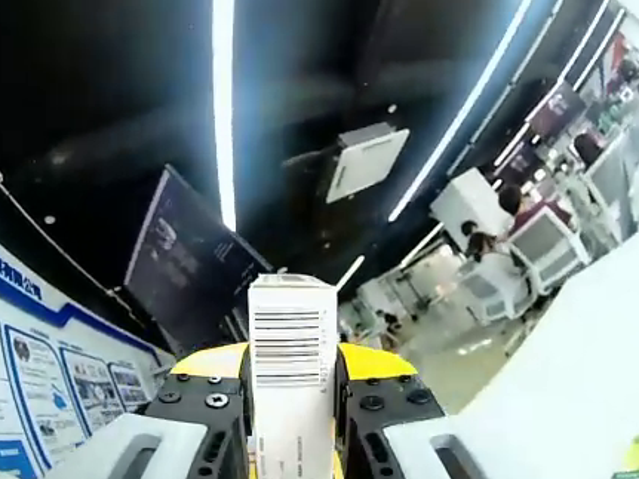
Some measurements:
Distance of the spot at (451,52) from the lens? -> 2805 millimeters from the camera.
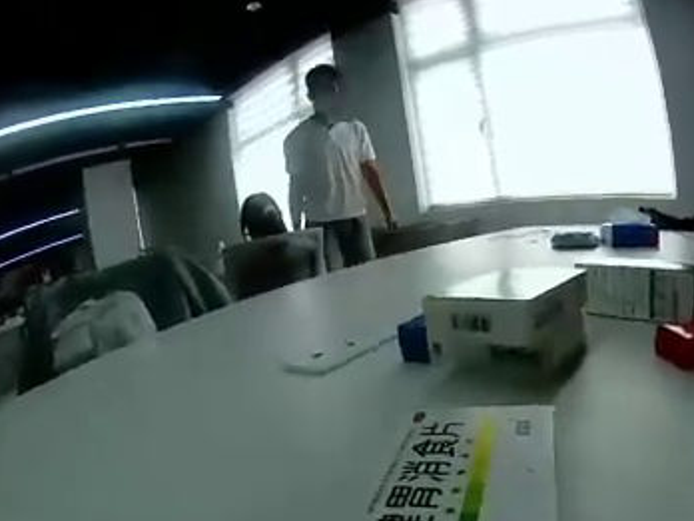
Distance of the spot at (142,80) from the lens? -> 3939 millimeters from the camera.
